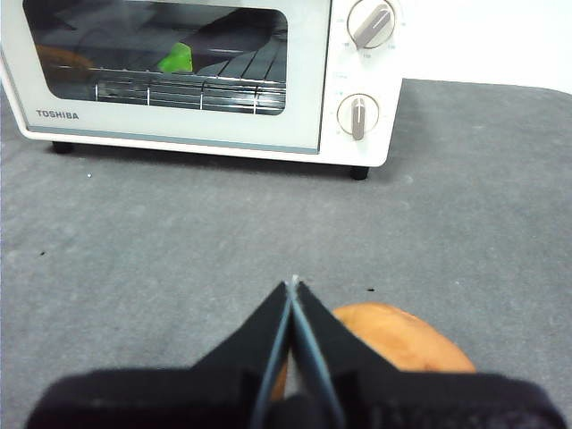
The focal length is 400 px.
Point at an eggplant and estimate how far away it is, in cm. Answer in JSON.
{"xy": [176, 60], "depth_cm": 35.0}
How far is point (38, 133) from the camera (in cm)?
39.8
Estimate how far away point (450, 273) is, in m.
0.31
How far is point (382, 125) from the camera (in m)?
0.36
